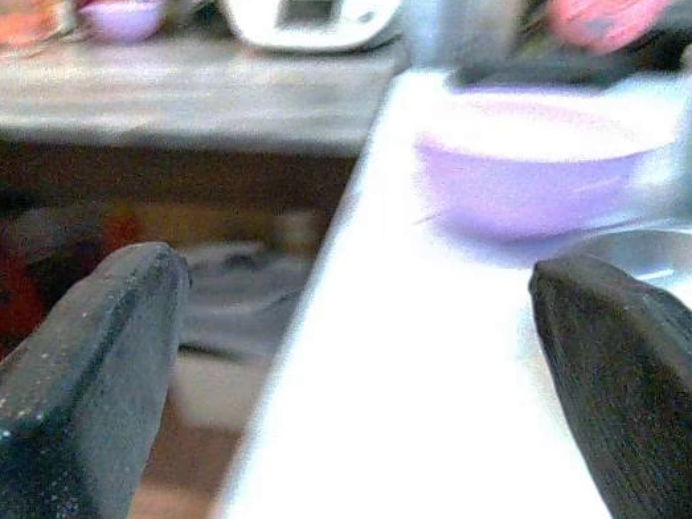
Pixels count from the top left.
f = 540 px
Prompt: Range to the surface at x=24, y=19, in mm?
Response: Close to 862 mm.

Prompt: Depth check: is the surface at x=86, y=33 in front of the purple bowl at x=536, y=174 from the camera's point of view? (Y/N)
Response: N.

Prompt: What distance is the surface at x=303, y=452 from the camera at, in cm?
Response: Close to 18.1 cm.

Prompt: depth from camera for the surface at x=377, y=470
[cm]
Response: 17.5 cm.

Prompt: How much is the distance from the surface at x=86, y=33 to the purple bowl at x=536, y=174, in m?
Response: Somewhere around 1.079 m.

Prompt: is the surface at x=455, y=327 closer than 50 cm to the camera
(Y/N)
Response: Y.

